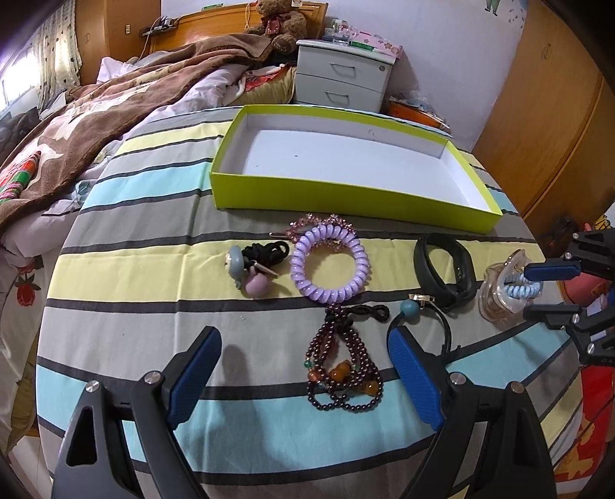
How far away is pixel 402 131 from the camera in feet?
0.829

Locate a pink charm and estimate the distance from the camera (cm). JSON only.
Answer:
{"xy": [257, 286], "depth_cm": 13.4}

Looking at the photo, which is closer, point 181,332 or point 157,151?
point 181,332

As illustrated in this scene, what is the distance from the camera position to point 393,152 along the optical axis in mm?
256

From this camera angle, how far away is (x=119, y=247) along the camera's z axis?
0.145m

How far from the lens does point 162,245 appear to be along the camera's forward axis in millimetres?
150

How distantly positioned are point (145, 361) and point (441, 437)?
0.482 feet

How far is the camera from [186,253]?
0.150 metres

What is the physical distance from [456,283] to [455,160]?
190mm

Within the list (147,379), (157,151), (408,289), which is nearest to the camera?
(147,379)

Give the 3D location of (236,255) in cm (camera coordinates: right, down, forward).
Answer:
(-3.8, -0.5, 12.9)

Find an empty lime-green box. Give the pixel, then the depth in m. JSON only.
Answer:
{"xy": [346, 192], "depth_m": 0.161}

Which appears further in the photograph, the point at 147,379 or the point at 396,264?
the point at 396,264

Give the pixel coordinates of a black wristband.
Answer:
(442, 268)

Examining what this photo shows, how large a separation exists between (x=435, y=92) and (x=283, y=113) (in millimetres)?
1286

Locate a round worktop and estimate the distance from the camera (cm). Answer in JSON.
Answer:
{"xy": [127, 276], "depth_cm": 13.4}

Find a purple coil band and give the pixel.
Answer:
(330,265)

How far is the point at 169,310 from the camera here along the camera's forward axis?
0.128 metres

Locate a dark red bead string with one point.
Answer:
[346, 364]

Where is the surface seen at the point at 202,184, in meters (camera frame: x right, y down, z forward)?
(-0.091, -0.072, 0.189)

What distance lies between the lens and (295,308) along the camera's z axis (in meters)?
0.140

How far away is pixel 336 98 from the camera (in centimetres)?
81.5

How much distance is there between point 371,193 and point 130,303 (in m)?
0.185
